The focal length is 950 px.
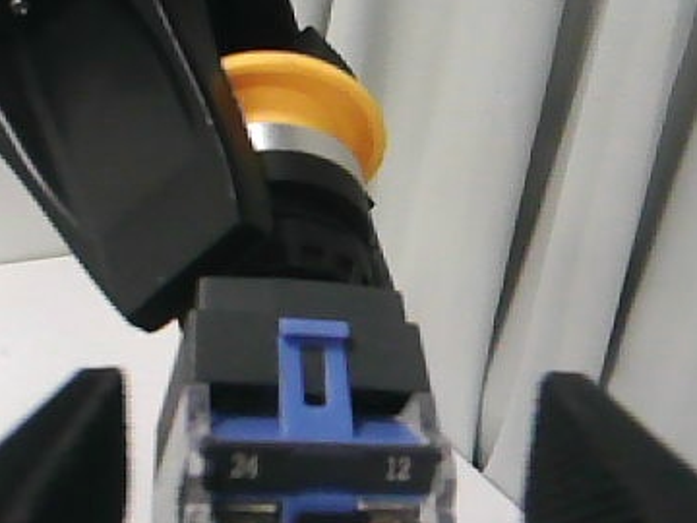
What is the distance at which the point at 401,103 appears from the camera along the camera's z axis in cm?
81.8

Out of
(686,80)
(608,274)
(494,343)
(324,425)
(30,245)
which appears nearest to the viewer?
(324,425)

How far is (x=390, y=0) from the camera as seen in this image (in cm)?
79.6

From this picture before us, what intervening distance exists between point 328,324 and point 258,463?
0.076 feet

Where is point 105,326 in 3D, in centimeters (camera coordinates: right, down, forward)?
(-23.5, 6.2, 92.2)

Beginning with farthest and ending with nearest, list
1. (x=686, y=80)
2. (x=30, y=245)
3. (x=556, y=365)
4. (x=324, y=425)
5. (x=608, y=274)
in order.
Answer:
(x=30, y=245) → (x=556, y=365) → (x=608, y=274) → (x=686, y=80) → (x=324, y=425)

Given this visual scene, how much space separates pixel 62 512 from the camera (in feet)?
0.274

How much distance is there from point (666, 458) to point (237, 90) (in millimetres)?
92

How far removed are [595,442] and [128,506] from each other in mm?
45

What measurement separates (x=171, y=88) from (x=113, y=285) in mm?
30

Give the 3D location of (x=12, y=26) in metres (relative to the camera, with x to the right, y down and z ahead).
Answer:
(-0.053, -0.037, 0.148)

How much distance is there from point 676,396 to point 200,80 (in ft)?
1.869

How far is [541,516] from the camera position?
0.093 metres

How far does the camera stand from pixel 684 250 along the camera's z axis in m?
0.626

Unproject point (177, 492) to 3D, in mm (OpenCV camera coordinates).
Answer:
(-20, 27, 112)

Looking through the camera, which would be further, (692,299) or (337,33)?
(337,33)

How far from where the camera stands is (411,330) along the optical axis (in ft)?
0.441

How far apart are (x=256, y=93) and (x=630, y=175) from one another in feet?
1.700

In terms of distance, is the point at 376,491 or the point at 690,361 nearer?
the point at 376,491

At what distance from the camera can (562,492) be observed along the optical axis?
8.7cm

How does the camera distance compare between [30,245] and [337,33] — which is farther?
[30,245]

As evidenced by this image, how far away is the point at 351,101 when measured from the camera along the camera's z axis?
169 mm

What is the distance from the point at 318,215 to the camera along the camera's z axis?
15.1 centimetres
